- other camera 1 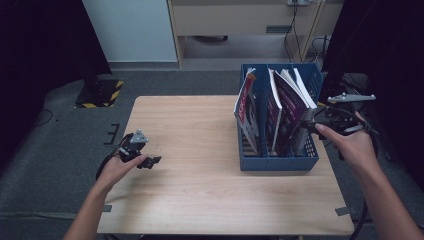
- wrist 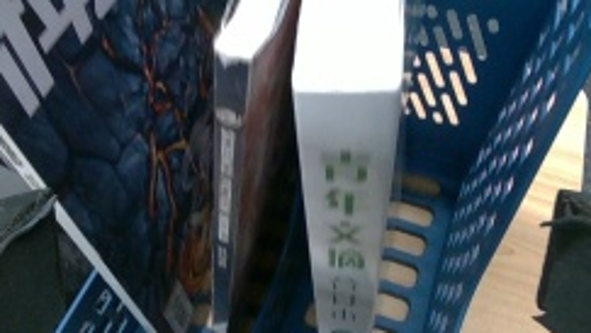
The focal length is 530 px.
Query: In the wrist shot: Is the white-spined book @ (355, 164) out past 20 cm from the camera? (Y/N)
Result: N
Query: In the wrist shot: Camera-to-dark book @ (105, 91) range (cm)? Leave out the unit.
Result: 17.8
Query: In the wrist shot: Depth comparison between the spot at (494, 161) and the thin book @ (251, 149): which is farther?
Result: spot at (494, 161)
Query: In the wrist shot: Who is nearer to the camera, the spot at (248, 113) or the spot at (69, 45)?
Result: spot at (248, 113)
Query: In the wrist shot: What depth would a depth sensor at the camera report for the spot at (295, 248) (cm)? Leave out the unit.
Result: 27.8
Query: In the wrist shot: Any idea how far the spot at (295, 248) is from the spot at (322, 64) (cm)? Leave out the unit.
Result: 20.3
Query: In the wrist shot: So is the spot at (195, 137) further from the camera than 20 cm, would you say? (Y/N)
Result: Y
